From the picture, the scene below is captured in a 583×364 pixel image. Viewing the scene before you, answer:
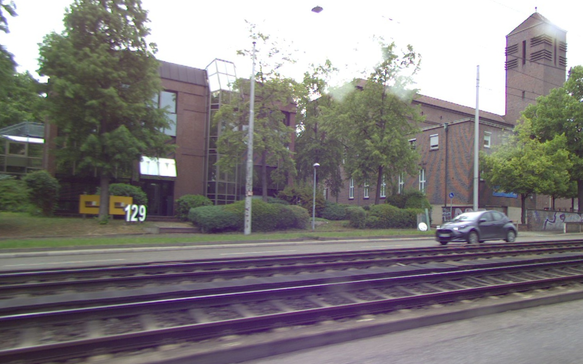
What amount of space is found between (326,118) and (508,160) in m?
14.9

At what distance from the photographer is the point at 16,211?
25.7 meters

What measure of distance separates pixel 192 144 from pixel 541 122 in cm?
3460

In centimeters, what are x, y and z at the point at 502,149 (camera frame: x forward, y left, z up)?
(3415, -1789, 265)

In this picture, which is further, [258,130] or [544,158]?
[544,158]

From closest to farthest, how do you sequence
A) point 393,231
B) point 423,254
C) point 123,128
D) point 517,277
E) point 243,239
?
point 517,277 → point 423,254 → point 243,239 → point 123,128 → point 393,231

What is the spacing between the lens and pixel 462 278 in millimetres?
8422

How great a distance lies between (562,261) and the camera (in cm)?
1052

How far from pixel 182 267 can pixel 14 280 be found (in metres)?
3.18

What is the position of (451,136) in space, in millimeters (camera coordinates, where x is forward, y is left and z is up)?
(38882, -15398, 4170)

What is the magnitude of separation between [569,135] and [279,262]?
133 ft

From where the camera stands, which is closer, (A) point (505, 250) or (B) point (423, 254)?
(B) point (423, 254)

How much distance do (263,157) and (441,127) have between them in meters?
20.5

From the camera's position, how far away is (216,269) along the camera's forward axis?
27.4 ft

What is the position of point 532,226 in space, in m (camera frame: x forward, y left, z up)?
(31.05, -18.76, -3.32)

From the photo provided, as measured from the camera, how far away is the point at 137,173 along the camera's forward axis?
28.7 metres

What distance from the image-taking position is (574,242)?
14.4 metres

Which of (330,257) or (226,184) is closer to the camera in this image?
(330,257)

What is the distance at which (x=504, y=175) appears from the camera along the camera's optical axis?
106 ft

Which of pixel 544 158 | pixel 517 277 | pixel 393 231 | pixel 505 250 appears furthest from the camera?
pixel 544 158

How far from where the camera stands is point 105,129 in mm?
21088

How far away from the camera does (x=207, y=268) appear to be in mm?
9513

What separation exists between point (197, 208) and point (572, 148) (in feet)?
124
